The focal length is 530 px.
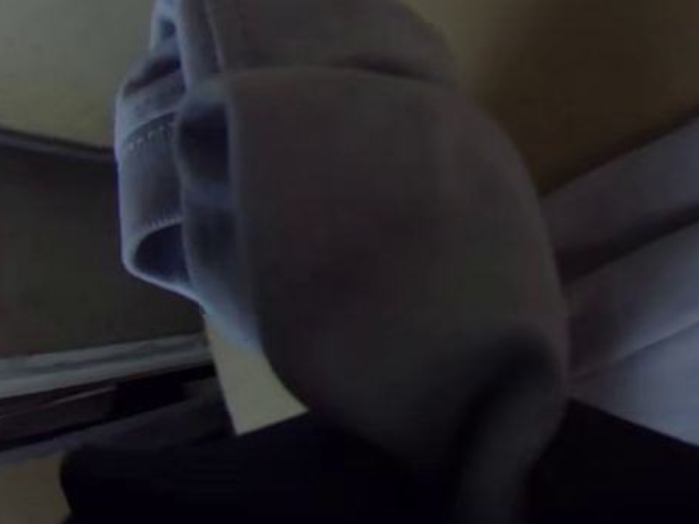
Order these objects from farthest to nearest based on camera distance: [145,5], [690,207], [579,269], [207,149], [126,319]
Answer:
[126,319] > [145,5] > [579,269] > [690,207] > [207,149]

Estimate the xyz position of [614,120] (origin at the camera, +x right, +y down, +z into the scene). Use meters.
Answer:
(0.136, -0.074, 0.241)

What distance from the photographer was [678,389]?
223 millimetres

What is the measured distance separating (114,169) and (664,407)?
564mm

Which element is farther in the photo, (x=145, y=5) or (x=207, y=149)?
(x=145, y=5)

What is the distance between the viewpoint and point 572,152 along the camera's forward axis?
25.3 cm

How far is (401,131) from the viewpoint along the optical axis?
0.083m

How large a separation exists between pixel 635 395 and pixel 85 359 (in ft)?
1.664

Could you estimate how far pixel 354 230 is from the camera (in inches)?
3.21

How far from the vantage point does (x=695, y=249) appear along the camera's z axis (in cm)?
21.7

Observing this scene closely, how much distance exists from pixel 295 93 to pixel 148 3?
343mm

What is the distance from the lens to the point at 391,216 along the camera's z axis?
8.3 cm

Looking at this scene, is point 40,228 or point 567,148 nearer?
point 567,148

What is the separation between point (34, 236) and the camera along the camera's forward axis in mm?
464

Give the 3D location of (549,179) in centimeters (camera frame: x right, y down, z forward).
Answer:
(10.4, -4.3, 26.0)

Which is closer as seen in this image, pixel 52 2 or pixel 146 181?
pixel 146 181

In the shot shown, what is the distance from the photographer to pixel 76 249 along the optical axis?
0.507 meters

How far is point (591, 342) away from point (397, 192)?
8.10 inches

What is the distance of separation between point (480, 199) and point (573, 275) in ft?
0.620

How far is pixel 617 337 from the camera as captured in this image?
0.783ft

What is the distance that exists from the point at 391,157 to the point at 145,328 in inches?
21.94

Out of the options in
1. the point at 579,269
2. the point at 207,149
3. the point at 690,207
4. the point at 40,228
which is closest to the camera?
the point at 207,149

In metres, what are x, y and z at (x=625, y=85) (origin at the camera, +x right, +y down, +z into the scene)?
(0.142, -0.094, 0.238)
